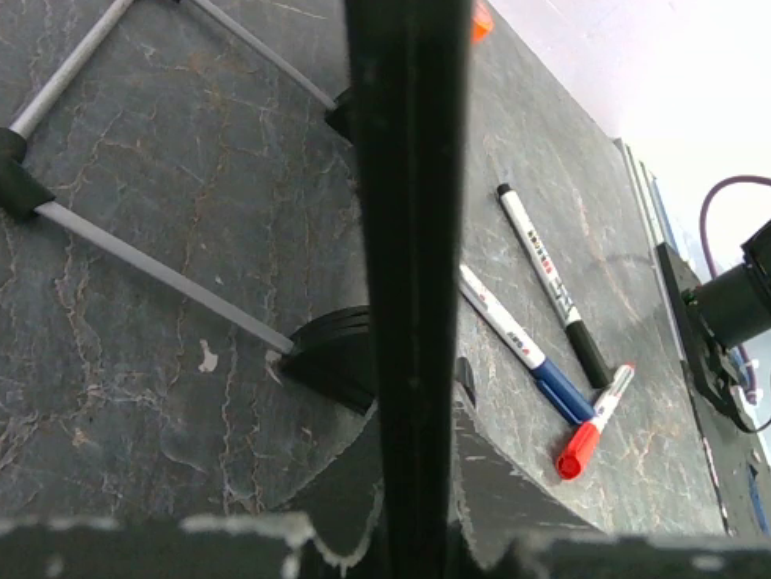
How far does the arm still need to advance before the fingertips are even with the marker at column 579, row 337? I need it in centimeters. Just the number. 16.0
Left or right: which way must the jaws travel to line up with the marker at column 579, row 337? right
